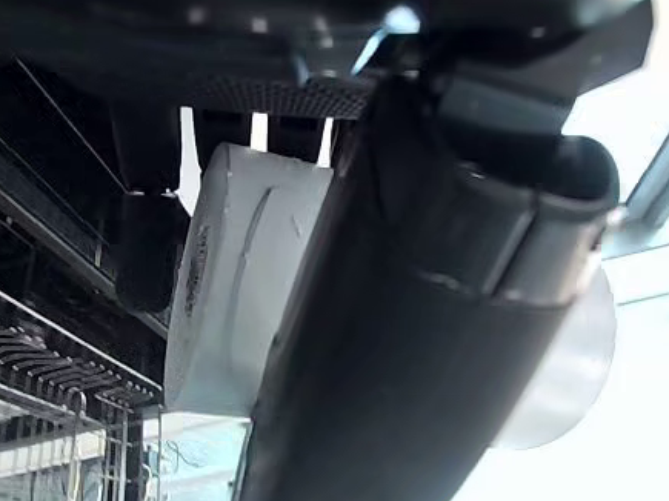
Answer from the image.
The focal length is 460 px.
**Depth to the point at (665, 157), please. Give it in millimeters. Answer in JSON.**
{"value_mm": 1467}

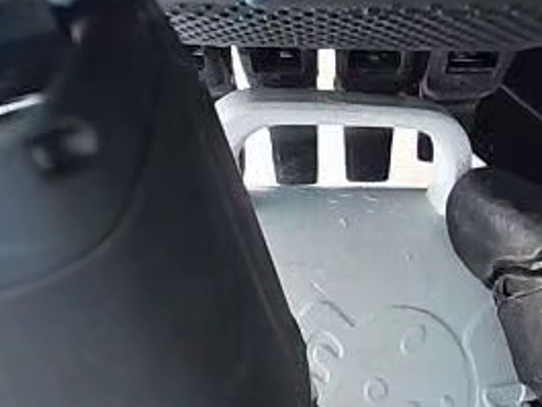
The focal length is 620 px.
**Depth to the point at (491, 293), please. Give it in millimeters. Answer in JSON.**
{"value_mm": 111}

